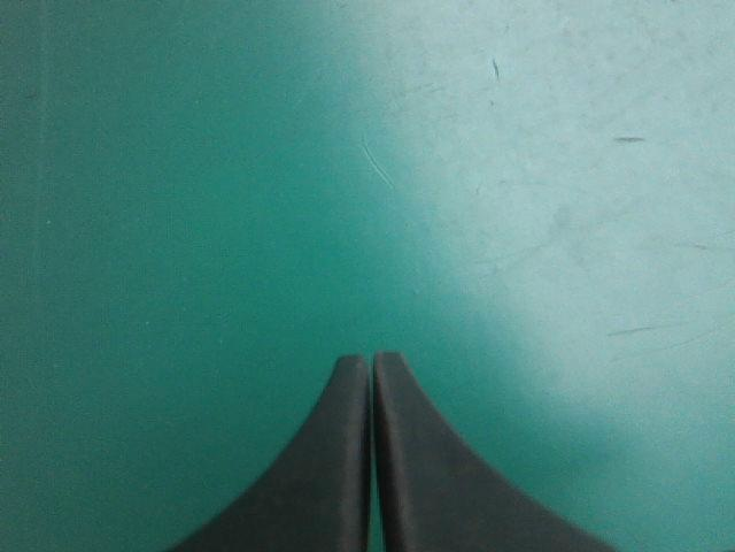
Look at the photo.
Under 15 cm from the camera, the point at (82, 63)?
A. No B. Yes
A. No

